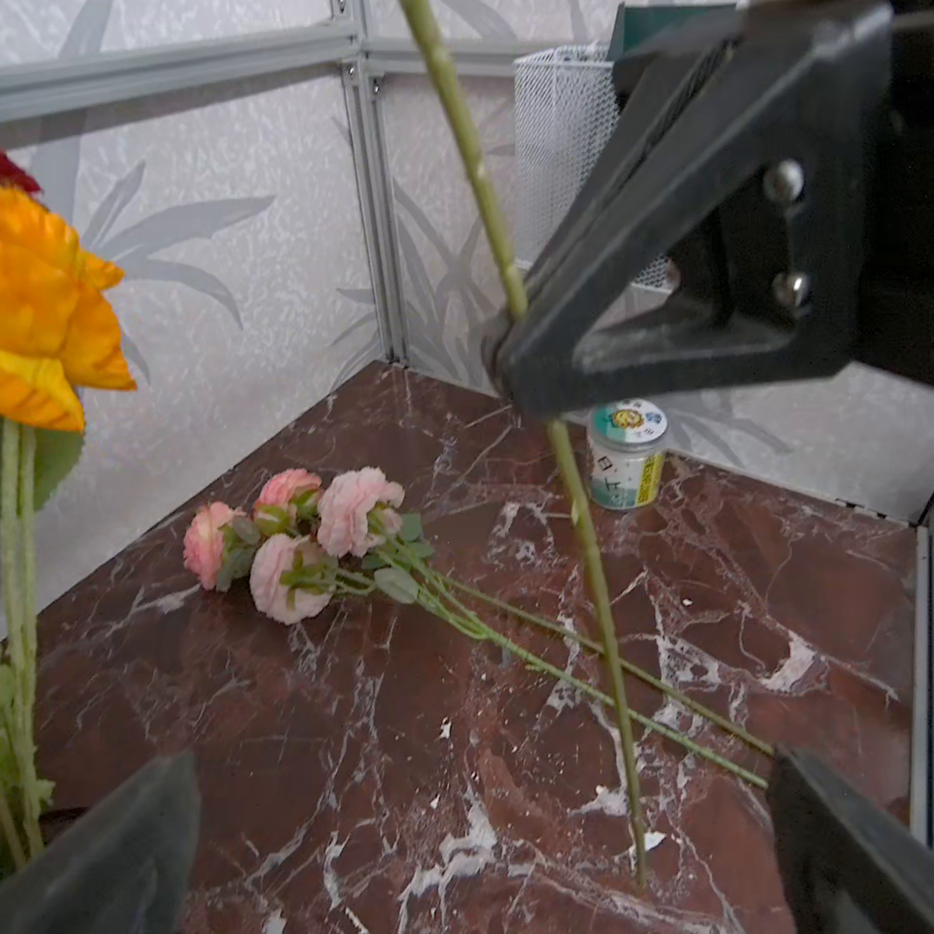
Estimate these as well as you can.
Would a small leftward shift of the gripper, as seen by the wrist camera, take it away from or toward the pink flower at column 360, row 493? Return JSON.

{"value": "toward"}

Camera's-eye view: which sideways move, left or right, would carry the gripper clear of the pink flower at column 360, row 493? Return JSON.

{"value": "right"}

